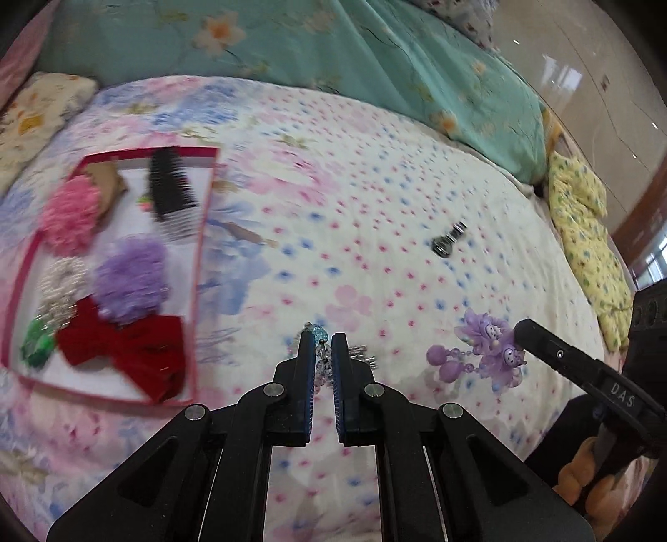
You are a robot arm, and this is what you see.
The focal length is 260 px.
> Pixel [135, 307] is how far from the camera?
15.7 cm.
> Answer this for the image: the red-rimmed tray located at [193, 266] closer to the camera than the red bow located at [125, 350]? (yes/no)
No.
> Estimate the distance that separates the black comb located at [173, 193] and the red bow located at [125, 350].
17.1 cm.
> Is the camera more than 80 cm away from pixel [346, 194]? (yes/no)
No.
> From where this photo was taken, how far away is pixel [324, 467]?
16.3 cm.
> Does the gap between the lens and the black comb located at [173, 193] exceed 10 cm? (yes/no)
Yes.
